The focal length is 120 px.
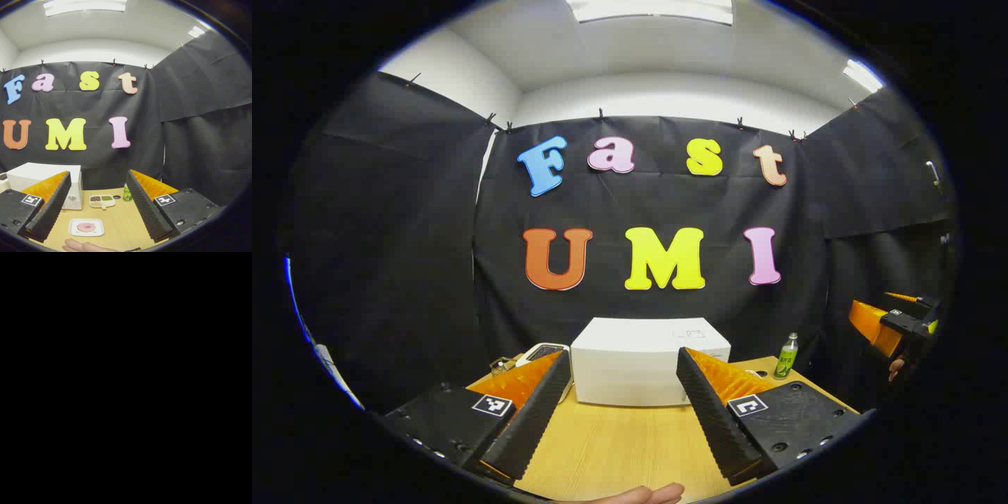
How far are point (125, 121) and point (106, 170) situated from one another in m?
0.510

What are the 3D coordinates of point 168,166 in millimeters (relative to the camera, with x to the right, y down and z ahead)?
(419, 413, 944)

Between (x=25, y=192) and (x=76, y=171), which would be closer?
(x=25, y=192)

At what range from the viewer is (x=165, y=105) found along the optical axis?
1.020m

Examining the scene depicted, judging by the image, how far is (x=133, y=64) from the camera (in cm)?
123.6

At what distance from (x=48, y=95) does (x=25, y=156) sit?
26.35 inches

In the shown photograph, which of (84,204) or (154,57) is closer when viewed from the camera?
(84,204)

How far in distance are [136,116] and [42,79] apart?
1000mm

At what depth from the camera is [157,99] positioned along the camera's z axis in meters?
1.115

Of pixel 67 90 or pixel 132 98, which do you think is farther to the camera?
pixel 132 98

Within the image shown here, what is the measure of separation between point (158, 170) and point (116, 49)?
186.3 cm

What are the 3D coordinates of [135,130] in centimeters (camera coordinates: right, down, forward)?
(8.9, 4.1, 102.2)

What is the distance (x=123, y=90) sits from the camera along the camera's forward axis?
1.049 m

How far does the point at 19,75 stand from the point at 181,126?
63.32 inches

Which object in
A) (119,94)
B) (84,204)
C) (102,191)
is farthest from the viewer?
(119,94)

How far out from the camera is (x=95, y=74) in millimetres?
995

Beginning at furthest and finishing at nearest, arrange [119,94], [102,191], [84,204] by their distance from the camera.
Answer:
[119,94]
[102,191]
[84,204]

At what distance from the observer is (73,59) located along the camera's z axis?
1004 millimetres

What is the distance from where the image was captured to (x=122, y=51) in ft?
4.347

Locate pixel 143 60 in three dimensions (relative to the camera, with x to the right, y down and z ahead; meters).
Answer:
(0.309, -1.023, 1.320)

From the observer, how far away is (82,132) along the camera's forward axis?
2.891 ft

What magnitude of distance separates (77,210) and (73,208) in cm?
4.0

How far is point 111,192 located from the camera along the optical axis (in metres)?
0.708
